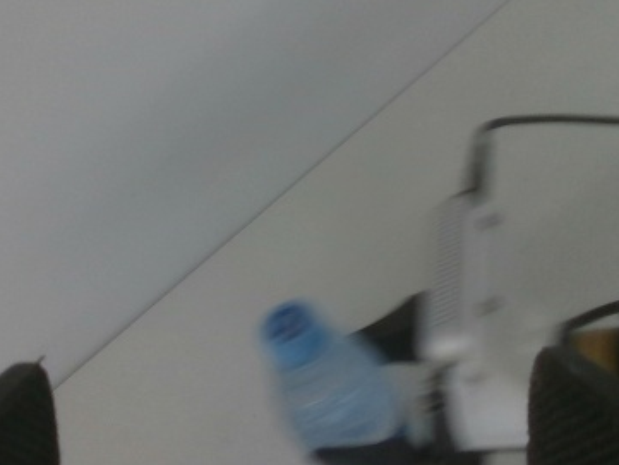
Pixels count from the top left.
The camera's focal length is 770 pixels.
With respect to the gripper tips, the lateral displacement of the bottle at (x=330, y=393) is 2.5 cm right.
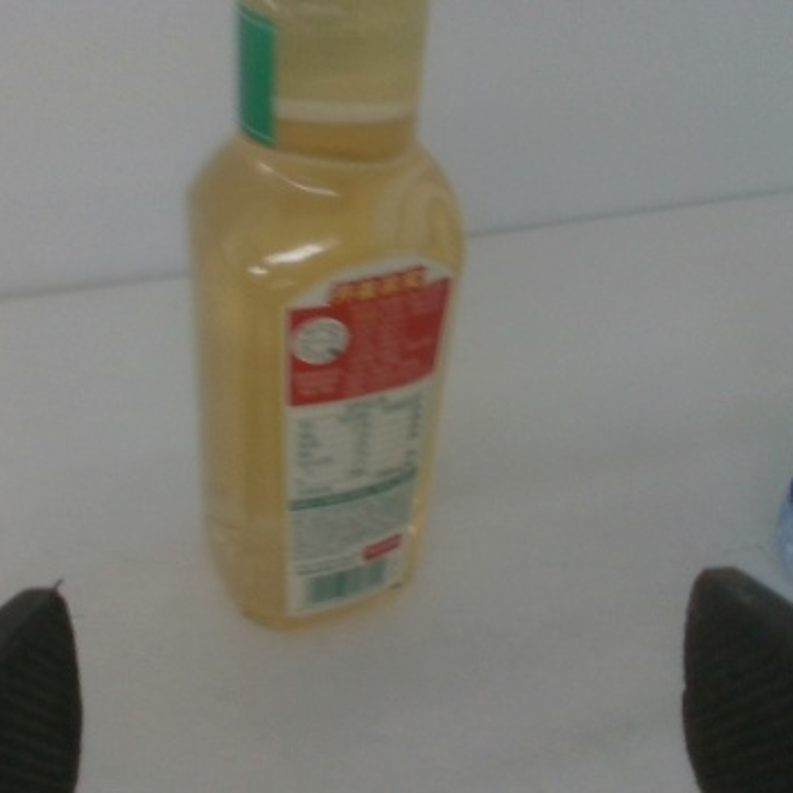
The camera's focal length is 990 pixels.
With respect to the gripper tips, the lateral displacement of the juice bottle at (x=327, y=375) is 0.9 cm left.
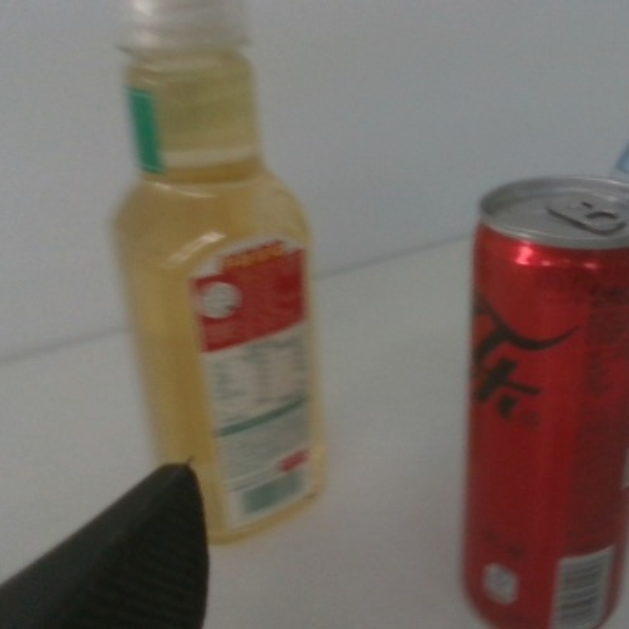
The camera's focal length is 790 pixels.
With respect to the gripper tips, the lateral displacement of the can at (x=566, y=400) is 3.6 cm right.
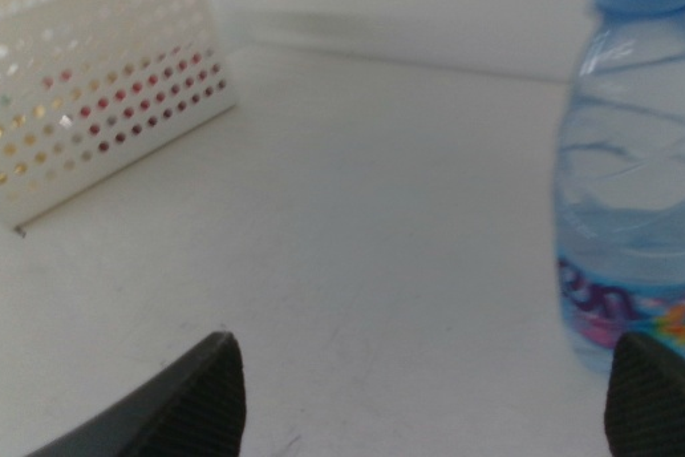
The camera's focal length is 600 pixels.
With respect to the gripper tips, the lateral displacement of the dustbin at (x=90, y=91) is 23.9 cm left.
